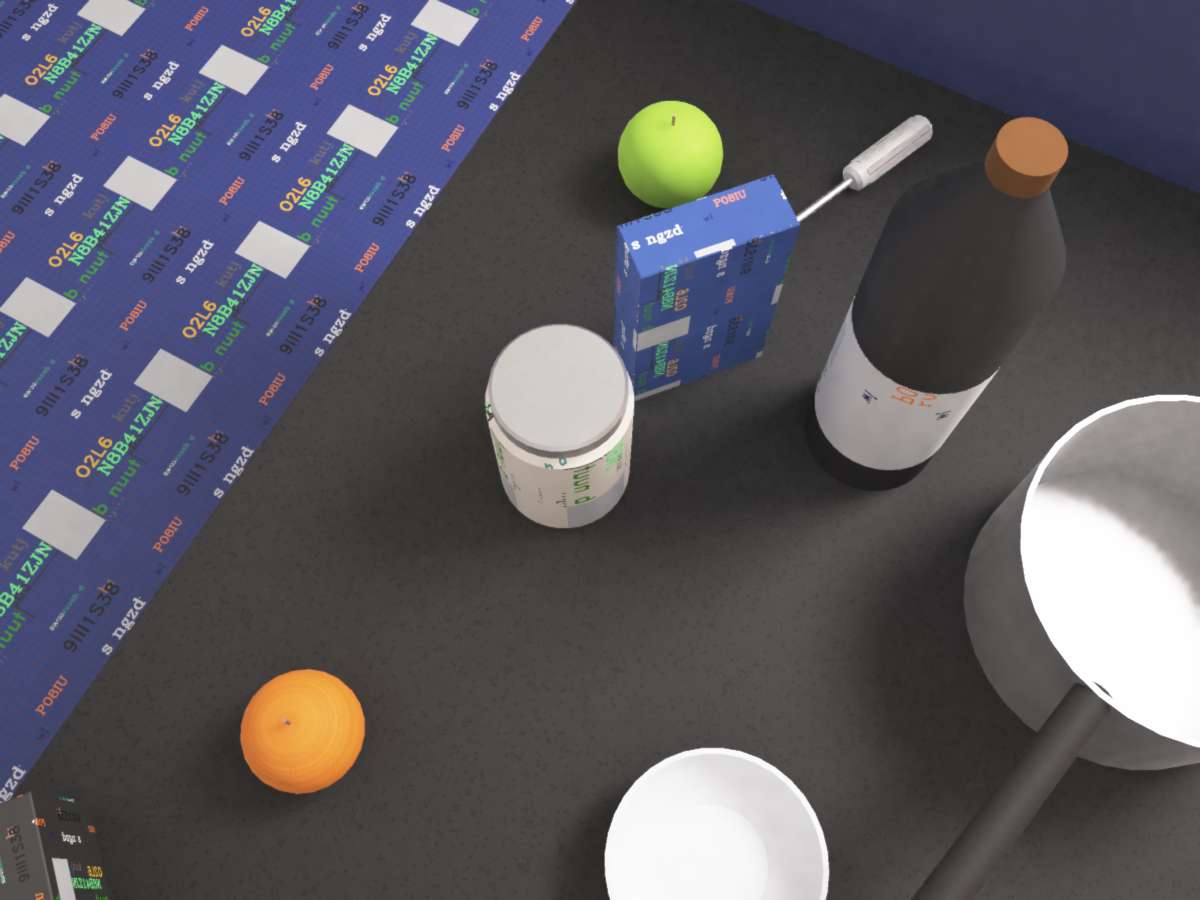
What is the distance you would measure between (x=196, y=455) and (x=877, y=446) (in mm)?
1129

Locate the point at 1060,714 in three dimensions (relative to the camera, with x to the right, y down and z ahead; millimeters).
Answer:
(238, 137, 585)

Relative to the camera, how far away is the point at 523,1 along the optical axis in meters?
1.85

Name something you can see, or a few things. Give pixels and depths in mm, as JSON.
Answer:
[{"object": "jar", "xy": [561, 424], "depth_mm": 623}, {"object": "screwdriver", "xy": [878, 159], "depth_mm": 825}]

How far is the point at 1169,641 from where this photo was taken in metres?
0.71

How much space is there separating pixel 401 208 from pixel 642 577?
1116 millimetres

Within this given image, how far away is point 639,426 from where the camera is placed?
0.77m

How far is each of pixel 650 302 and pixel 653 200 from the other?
17.5 cm

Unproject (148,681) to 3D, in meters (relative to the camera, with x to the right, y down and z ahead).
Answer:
(-0.281, 0.144, 0.705)

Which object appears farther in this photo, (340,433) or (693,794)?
(340,433)

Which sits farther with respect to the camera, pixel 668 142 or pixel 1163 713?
pixel 668 142

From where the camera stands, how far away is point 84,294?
164.6cm

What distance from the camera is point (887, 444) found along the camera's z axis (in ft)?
2.23

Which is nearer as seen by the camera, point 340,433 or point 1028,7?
point 340,433

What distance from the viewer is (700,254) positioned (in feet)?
2.06

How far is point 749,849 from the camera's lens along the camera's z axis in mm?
665

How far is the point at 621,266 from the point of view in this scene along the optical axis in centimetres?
65.8

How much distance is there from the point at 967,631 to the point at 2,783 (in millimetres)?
1217
